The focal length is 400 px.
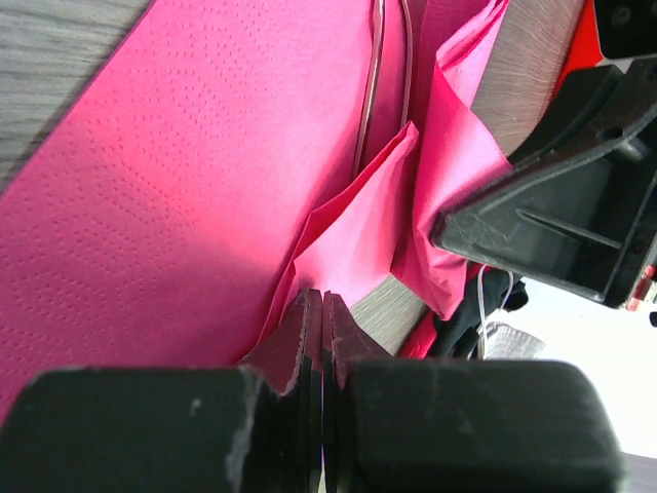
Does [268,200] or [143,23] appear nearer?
[143,23]

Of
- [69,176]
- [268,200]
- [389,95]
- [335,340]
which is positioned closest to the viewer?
[69,176]

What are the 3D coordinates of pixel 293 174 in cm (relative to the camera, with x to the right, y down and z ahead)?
(-1.1, -2.3, 12.4)

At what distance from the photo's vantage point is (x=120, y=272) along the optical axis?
0.089 m

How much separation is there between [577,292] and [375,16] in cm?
12.9

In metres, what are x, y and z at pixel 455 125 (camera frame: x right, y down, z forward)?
(0.043, -0.042, 0.138)

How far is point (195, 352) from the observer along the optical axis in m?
0.118

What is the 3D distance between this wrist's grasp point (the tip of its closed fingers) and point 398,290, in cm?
10.4

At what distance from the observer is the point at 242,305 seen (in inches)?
5.03

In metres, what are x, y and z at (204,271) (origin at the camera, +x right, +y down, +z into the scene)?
(-0.034, 0.006, 0.109)

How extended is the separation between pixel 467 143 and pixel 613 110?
0.071m

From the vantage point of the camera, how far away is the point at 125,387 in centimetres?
3.3

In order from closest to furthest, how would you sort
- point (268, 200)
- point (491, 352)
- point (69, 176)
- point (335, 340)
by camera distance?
point (69, 176) < point (335, 340) < point (268, 200) < point (491, 352)

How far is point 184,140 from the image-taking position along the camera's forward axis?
0.090 m

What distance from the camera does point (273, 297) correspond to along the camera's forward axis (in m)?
0.138

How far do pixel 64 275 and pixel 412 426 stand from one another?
0.077 m

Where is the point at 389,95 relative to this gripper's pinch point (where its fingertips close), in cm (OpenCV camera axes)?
(2.6, -7.6, 0.1)

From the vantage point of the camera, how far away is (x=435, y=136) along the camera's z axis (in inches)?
5.61

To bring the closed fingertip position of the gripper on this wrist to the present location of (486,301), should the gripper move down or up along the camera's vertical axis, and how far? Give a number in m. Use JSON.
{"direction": "down", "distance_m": 0.028}

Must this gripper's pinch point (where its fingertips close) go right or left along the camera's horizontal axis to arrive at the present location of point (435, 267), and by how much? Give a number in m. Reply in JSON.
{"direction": "right", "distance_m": 0.045}

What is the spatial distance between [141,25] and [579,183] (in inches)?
6.33

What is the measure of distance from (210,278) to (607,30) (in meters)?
0.226

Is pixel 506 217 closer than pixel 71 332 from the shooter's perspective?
No

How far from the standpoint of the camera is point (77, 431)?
3.0 centimetres

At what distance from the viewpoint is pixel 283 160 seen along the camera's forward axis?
4.67 inches

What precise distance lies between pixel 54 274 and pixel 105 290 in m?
0.011

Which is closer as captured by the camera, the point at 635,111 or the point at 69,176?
the point at 69,176
